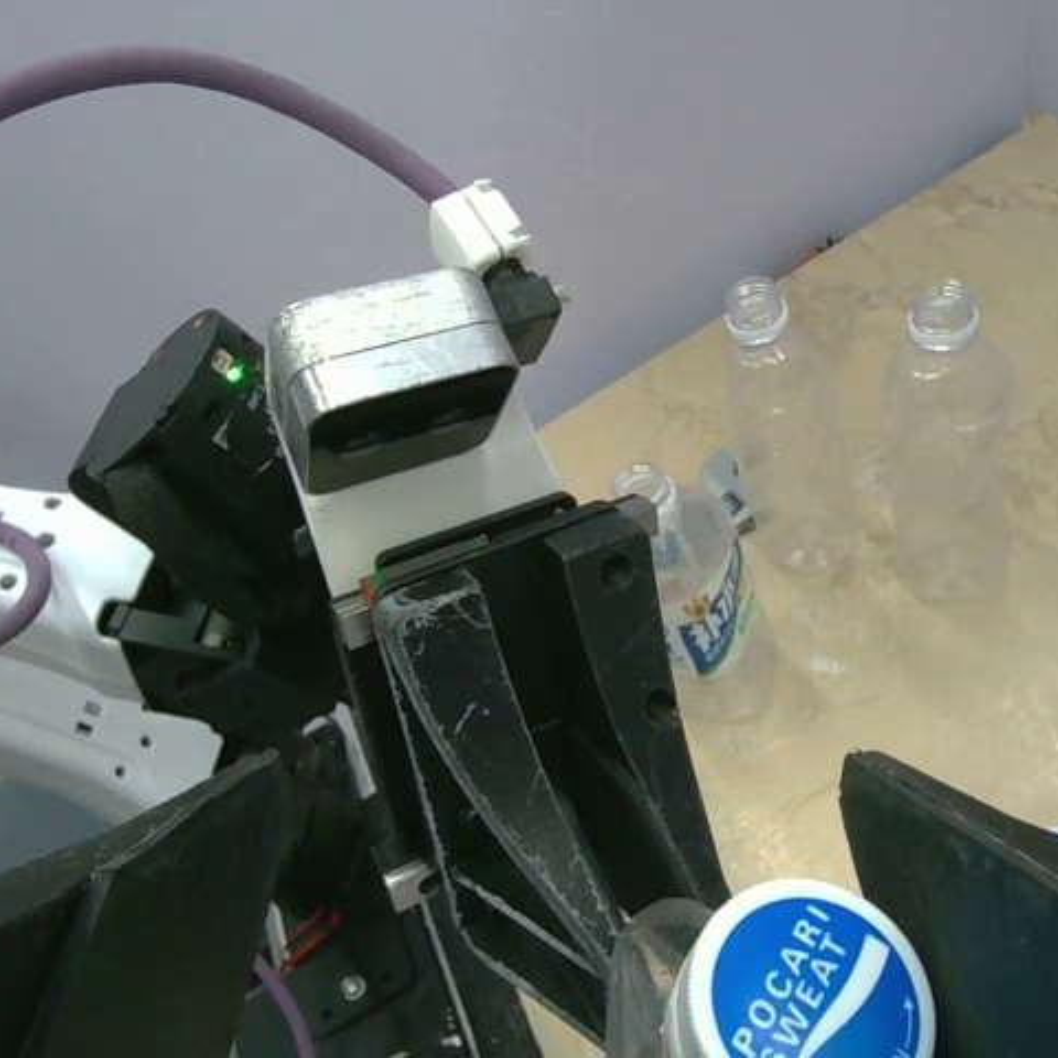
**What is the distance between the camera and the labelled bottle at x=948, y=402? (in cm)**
46.3 centimetres

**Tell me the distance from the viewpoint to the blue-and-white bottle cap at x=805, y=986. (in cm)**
11.3 centimetres

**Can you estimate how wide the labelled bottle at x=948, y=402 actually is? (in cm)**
5.6 centimetres

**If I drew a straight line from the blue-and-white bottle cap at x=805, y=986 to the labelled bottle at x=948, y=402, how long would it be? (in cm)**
40.0 centimetres

